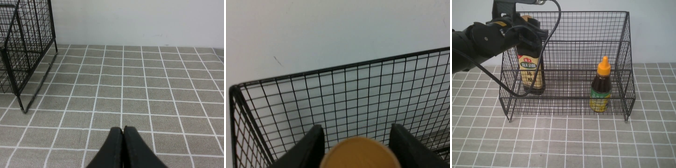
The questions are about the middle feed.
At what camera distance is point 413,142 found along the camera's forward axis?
0.090m

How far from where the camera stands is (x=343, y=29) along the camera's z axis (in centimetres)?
25.3

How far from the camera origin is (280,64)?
26.1cm

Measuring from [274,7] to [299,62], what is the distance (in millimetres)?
69

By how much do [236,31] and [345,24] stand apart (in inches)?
4.59

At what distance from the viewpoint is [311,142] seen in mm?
93

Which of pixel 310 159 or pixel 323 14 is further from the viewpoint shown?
pixel 323 14

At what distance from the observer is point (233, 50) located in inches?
9.39

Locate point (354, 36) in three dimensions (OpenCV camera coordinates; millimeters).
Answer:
(21, -59, 261)

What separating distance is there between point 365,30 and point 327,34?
48mm

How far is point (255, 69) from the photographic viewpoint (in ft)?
0.843

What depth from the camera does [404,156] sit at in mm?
88

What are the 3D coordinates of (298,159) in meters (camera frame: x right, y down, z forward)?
(-0.015, 0.028, 0.079)

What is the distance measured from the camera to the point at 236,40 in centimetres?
23.3

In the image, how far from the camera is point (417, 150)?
8.4 centimetres

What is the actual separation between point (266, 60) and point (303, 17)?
6.7 cm

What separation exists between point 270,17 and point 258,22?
0.042 ft

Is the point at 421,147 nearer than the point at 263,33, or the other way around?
the point at 421,147

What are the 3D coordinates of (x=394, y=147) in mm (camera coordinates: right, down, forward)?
(28, 31, 101)

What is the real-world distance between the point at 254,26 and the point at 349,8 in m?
0.104

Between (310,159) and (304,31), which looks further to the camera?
(304,31)
